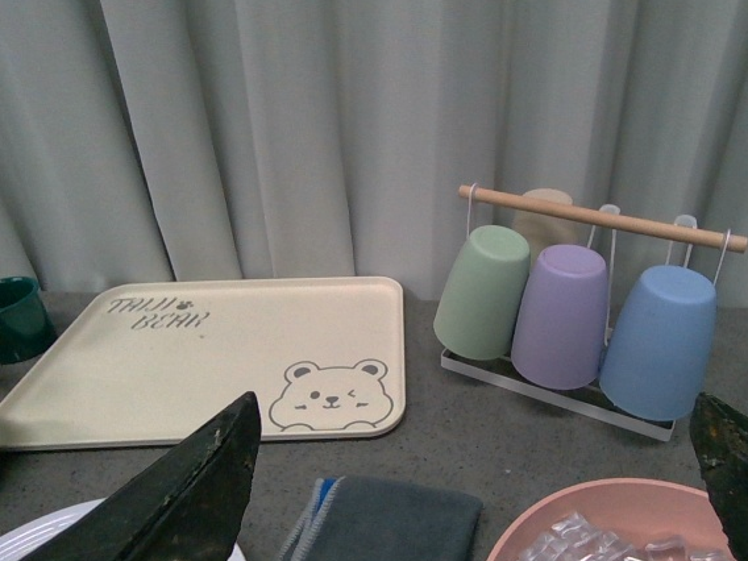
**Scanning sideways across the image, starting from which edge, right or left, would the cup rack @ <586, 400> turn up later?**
left

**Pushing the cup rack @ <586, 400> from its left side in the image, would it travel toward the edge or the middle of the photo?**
the edge

